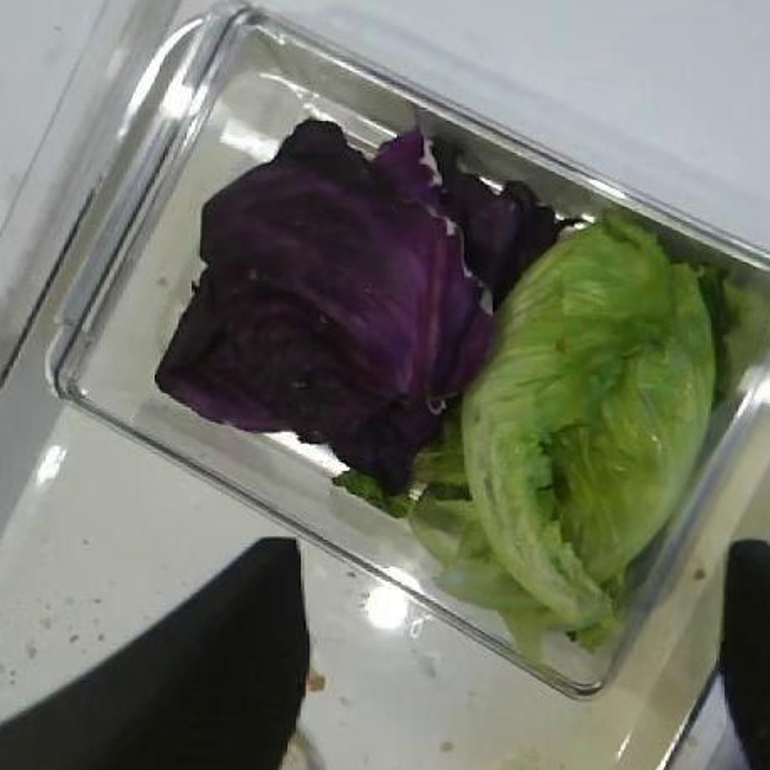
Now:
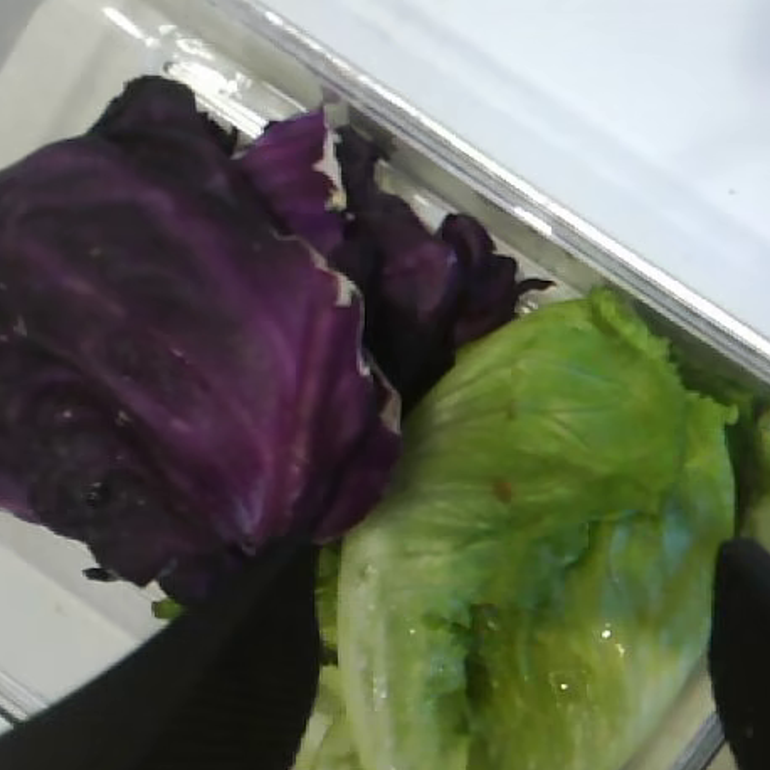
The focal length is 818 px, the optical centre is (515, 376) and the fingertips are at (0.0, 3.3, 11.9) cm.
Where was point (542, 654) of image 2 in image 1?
[600, 456]
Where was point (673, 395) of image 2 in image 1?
[663, 267]
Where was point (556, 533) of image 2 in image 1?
[599, 368]
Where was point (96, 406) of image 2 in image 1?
[300, 325]
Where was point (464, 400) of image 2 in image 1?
[531, 294]
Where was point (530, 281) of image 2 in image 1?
[564, 221]
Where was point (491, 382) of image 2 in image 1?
[547, 279]
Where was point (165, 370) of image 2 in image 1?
[346, 288]
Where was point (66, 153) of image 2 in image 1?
[265, 171]
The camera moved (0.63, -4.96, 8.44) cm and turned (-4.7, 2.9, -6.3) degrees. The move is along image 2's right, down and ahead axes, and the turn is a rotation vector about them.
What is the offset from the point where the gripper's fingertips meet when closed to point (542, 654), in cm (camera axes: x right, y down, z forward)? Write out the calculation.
Match in image 1: (600, 456)
Lens distortion: small
Without the rotation = (600, 456) rotated by (4.7, -2.9, 6.3) degrees = (553, 395)
Shift in y = 395 - 654 = -259 px
Pixels from centre = 395 - 376 = 19 px
Depth = (focal length · move down - pixels from centre · move ahead) / shift = (818 · (-4.96) - 19 · 8.44) / (-259) = (-4057.28 - 160.36) / (-259) = -4217.64 / (-259) = 16.3 cm
Right of the camera = (x - centre x) · depth / focal length = (542 - 515) · 16.3 / 818 = 0.5 cm
Down from the camera = (y - centre y) · depth / focal length = (654 - 376) · 16.3 / 818 = 5.5 cm
From the fingertips = (right, down, depth) - fingertips = (0.5, 5.5, 16.3) - (0.0, 3.3, 11.9) = (0.5, 2.2, 4.4) cm
If I closed now, would that point be between the fingertips? no
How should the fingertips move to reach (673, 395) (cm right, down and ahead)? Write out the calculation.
Match in image 1: (663, 267)
Lens distortion: small
Without the rotation = (663, 267) rotated by (4.7, -2.9, 6.3) degrees = (637, 214)
Shift in y = 214 - 395 = -181 px
Pixels from centre = 214 - 376 = -162 px
Depth = (focal length · move down - pixels from centre · move ahead) / shift = (818 · (-4.96) - (-162) · 8.44) / (-181) = (-4057.28 - (-1367.28)) / (-181) = -2690 / (-181) = 14.9 cm
Right of the camera = (x - centre x) · depth / focal length = (673 - 515) · 14.9 / 818 = 2.9 cm
Down from the camera = (y - centre y) · depth / focal length = (395 - 376) · 14.9 / 818 = 0.3 cm
From the fingertips = (right, down, depth) - fingertips = (2.9, 0.3, 14.9) - (0.0, 3.3, 11.9) = (2.9, -3.0, 3.0) cm
If I closed now, would that point be between the fingertips? no
